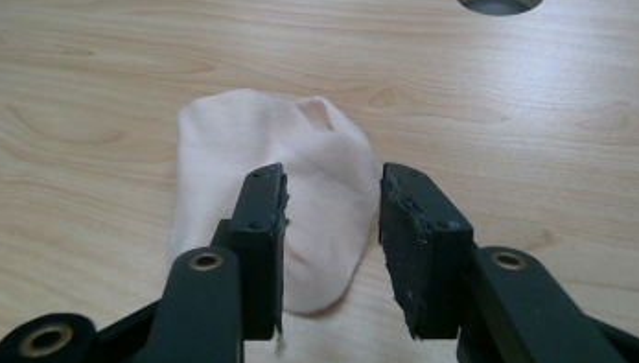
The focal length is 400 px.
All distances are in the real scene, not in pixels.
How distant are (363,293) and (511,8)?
19.4cm

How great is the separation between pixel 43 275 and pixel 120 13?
0.211 m

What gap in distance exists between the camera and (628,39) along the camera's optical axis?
0.207 metres

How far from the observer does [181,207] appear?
150 mm

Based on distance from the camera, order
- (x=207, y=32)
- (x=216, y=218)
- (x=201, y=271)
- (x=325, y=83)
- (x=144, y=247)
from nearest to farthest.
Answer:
(x=201, y=271) → (x=216, y=218) → (x=144, y=247) → (x=325, y=83) → (x=207, y=32)

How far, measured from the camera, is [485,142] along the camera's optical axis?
0.594ft

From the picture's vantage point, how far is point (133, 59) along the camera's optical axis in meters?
0.256

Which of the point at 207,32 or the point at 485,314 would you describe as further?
the point at 207,32

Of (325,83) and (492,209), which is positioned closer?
(492,209)

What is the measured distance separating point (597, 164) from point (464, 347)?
0.134 meters

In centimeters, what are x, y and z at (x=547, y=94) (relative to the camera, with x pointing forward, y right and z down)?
(19.2, 10.7, -4.1)

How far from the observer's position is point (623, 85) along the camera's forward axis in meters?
0.190

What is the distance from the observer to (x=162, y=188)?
0.621 ft

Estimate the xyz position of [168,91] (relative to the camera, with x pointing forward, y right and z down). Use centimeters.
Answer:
(23.1, -8.9, -5.3)

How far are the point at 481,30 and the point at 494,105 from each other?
5.9 cm

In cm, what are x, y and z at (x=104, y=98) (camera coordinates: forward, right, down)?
(23.6, -13.1, -5.0)

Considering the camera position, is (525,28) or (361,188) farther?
(525,28)

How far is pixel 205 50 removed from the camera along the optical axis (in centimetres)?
25.0

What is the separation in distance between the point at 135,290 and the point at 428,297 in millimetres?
129

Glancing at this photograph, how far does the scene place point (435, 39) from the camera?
22.6 centimetres

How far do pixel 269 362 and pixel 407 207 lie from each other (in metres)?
0.087

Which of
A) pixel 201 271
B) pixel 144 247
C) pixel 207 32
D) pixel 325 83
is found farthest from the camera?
pixel 207 32

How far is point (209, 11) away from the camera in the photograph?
0.909 ft
